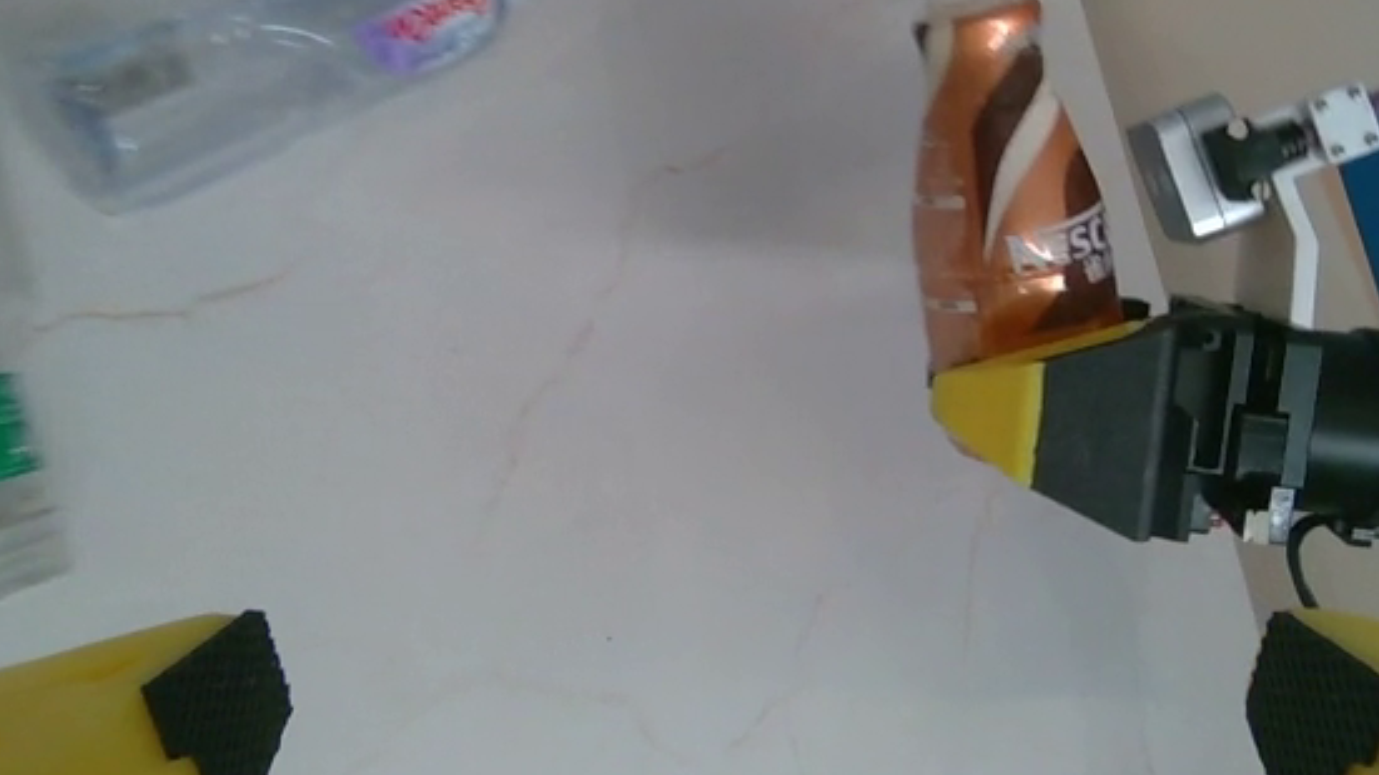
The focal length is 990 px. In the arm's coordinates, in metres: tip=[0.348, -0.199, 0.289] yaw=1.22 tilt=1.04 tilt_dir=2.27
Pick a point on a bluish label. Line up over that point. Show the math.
Bluish label: pixel (427, 28)
Going straight down, the gripper lands at: (171, 694)
Offset right in the picture ≈ 0.029 m
Offset up in the picture ≈ 0.217 m
Picture right, in the arm's axes = (cos(yaw), sin(yaw)) = (cos(1.22), sin(1.22)) = (0.344, 0.939)
Picture up, in the arm's axes = (-sin(yaw), cos(yaw)) = (-0.939, 0.344)
Move = offset right × picture right + offset up × picture up = 0.029 × (0.344, 0.939) + 0.217 × (-0.939, 0.344) = (-0.194, 0.102) m
New position = tip + move = (0.348, -0.199) + (-0.194, 0.102) = (0.154, -0.097) m
Distance to move = √((-0.194)² + 0.102²) = 0.219 m
Lined up to begin with (within 0.02 m)? 0.219 ≥ 0.02, so no
